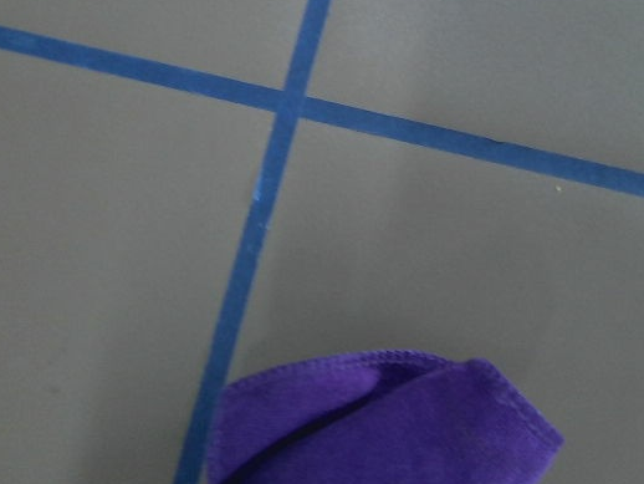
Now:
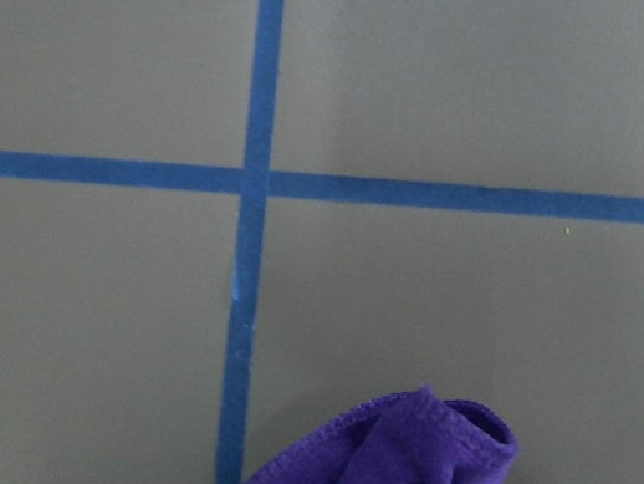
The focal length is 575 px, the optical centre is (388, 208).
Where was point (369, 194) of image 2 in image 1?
[388, 131]
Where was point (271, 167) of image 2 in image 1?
[307, 93]
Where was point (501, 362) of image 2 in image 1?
[479, 297]
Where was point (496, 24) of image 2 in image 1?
[526, 2]
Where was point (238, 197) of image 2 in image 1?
[273, 114]
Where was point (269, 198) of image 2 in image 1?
[300, 119]
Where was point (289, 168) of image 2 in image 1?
[322, 96]
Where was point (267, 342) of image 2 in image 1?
[277, 242]
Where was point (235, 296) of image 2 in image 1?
[256, 198]
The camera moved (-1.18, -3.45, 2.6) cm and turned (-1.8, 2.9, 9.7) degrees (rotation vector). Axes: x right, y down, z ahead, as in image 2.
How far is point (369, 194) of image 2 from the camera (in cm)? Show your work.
In image 1: (388, 131)
Lens distortion: small
Without the rotation = (388, 131) rotated by (1.8, -2.9, -9.7) degrees = (344, 116)
Shift in y = 116 - 194 = -78 px
Pixels from centre = 116 - 208 = -92 px
Depth = (focal length × move down - pixels from centre × move ahead) / shift = (575 × (-3.45) - (-92) × 2.6) / (-78) = (-1983.75 - (-239.2)) / (-78) = -1744.55 / (-78) = 22.4 cm
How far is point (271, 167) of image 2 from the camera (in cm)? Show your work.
In image 1: (307, 93)
Lens distortion: small
Without the rotation = (307, 93) rotated by (1.8, -2.9, -9.7) degrees = (256, 91)
Shift in y = 91 - 167 = -76 px
Pixels from centre = 91 - 208 = -117 px
Depth = (focal length × move down - pixels from centre × move ahead) / shift = (575 × (-3.45) - (-117) × 2.6) / (-76) = (-1983.75 - (-304.2)) / (-76) = -1679.55 / (-76) = 22.1 cm
